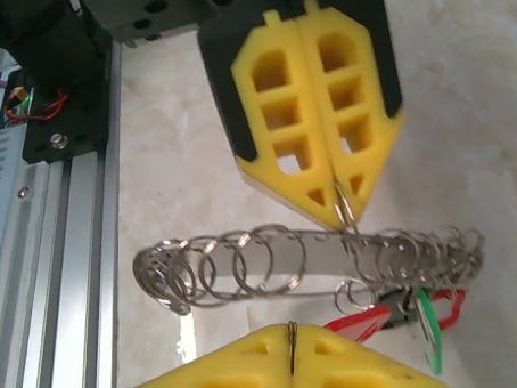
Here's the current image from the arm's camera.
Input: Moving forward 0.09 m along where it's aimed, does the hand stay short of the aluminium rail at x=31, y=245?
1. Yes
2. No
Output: 1.
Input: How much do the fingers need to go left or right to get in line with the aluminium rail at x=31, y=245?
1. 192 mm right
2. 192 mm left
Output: 2.
